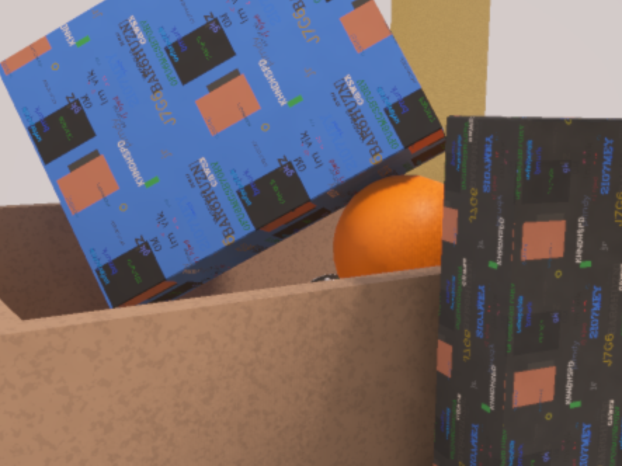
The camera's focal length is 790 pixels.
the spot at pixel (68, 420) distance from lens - 251 mm
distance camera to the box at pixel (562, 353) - 265 mm
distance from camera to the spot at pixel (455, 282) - 283 mm
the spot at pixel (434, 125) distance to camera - 411 mm
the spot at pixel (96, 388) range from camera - 255 mm
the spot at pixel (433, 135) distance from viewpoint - 415 mm
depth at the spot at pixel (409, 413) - 325 mm
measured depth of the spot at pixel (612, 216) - 264 mm
